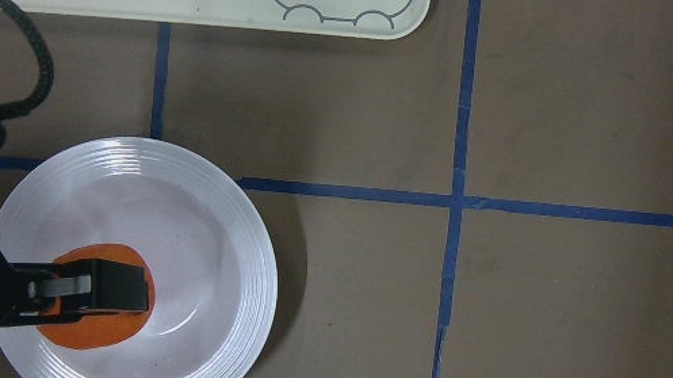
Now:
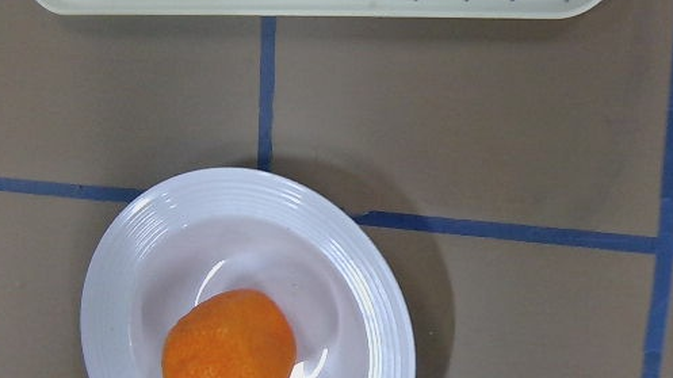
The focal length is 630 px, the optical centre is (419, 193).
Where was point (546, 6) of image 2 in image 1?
[378, 30]
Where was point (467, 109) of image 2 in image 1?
[320, 101]
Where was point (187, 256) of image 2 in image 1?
[85, 211]
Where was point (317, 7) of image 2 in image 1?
[205, 18]
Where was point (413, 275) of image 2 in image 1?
[276, 226]
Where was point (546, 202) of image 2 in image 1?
[376, 170]
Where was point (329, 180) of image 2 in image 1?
[210, 152]
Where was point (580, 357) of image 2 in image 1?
[399, 283]
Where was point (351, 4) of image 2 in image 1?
[233, 18]
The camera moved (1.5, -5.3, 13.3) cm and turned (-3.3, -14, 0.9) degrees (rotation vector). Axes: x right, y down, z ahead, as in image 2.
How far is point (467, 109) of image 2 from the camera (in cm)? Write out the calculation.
In image 1: (320, 101)
Lens distortion: small
Corrected for the turn = (320, 101) rotated by (3.3, 14, -0.9) degrees = (473, 65)
Disparity in y = 65 - 109 = -44 px
Pixels from centre = 65 - 193 = -128 px
Depth = (focal length * move down - pixels from centre * move ahead) / disparity = (630 * (-5.3) - (-128) * 13.3) / (-44) = (-3339 - (-1702.4)) / (-44) = -1636.6 / (-44) = 37.2 cm
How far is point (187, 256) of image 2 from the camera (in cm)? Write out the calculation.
In image 1: (85, 211)
Lens distortion: small
Corrected for the turn = (85, 211) rotated by (3.3, 14, -0.9) degrees = (263, 178)
Disparity in y = 178 - 256 = -78 px
Pixels from centre = 178 - 193 = -15 px
Depth = (focal length * move down - pixels from centre * move ahead) / disparity = (630 * (-5.3) - (-15) * 13.3) / (-78) = (-3339 - (-199.5)) / (-78) = -3139.5 / (-78) = 40.2 cm
